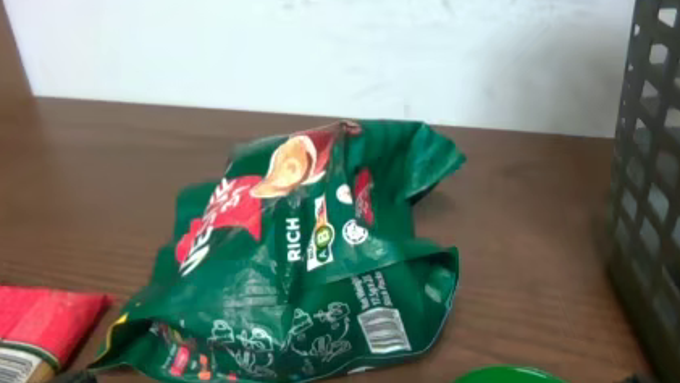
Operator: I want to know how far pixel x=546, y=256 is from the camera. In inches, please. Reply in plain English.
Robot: The depth of pixel x=546, y=256 is 15.7 inches.
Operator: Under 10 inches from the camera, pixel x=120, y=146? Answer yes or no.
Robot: No.
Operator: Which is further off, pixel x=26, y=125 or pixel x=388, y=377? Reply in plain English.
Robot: Of pixel x=26, y=125 and pixel x=388, y=377, the more remote from the camera is pixel x=26, y=125.
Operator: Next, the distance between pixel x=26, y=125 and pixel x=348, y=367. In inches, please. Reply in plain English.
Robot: Pixel x=348, y=367 lies at a distance from pixel x=26, y=125 of about 21.1 inches.
